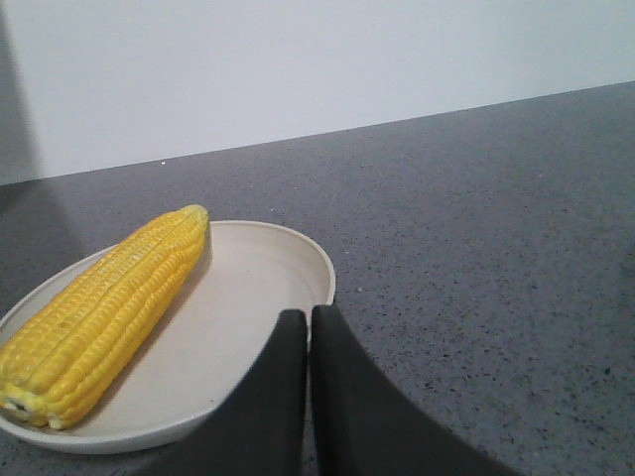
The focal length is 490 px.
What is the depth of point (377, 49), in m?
0.61
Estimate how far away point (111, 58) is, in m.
0.59
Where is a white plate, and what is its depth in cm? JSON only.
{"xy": [268, 270], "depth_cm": 30.7}
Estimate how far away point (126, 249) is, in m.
0.29
